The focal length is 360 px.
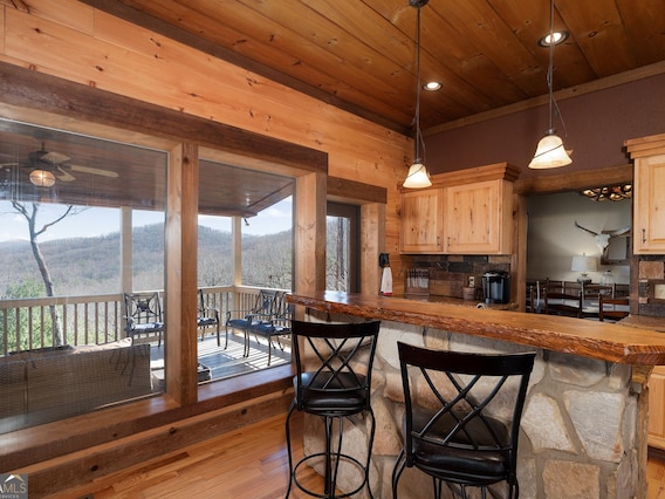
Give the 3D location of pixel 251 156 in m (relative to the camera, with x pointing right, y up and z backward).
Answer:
(-0.68, 0.77, -2.96)

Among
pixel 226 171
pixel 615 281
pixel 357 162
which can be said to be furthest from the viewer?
pixel 615 281

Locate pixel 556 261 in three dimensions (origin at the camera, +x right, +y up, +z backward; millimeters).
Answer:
(4962, -271, -7990)

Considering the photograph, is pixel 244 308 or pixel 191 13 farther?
pixel 244 308

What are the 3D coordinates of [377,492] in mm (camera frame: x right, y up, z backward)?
(242, -1308, -1929)

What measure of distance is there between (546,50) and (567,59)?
28 cm

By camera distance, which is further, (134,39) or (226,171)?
(226,171)

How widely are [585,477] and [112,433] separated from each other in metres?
2.55

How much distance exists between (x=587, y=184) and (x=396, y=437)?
3.02 meters

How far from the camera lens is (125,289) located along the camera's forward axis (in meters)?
2.54

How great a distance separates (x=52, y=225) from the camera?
2222 mm

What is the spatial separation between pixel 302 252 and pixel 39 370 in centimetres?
213

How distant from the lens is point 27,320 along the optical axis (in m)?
2.14

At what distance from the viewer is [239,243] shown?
349 centimetres

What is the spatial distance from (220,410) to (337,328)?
167cm

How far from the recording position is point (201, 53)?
270 cm

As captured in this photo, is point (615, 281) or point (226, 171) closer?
point (226, 171)

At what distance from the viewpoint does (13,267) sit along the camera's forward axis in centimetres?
211

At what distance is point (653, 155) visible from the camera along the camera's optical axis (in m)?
2.80

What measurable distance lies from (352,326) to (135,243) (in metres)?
1.81

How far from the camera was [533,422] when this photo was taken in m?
1.45

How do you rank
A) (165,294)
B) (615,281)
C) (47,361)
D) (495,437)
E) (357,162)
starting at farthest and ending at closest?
(615,281) > (357,162) > (165,294) > (47,361) > (495,437)

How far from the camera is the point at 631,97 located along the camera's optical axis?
3.16m
